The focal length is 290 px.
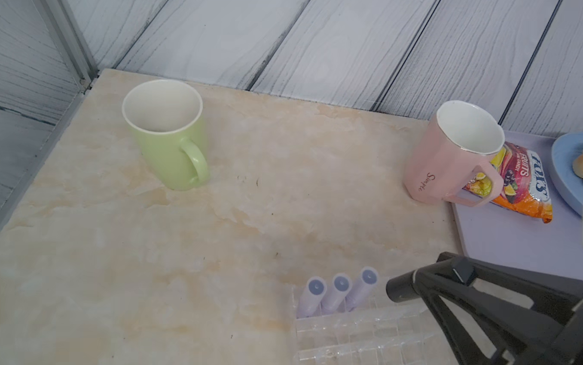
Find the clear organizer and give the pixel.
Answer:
(354, 354)

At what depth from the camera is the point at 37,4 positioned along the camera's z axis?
1.299ft

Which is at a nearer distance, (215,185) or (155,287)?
(155,287)

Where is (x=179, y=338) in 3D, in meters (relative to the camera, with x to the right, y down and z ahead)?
(-0.112, 0.146, 0.268)

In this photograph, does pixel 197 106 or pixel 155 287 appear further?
pixel 197 106

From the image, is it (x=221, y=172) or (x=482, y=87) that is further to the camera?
(x=482, y=87)

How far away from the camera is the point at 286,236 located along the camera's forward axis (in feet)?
1.159

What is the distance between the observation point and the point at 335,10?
428 mm

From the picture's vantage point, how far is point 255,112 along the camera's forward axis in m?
0.479

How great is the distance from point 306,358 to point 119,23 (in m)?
0.469

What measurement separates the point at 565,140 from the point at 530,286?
0.485m

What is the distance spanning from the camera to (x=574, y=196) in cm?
42.5

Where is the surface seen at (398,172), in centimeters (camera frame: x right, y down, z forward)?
(16.1, -1.0, 44.4)

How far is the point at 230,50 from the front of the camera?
17.84 inches

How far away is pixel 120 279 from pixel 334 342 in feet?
0.775

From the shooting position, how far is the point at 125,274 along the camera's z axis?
29.8cm

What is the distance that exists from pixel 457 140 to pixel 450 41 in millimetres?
172

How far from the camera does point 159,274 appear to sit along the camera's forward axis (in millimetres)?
303
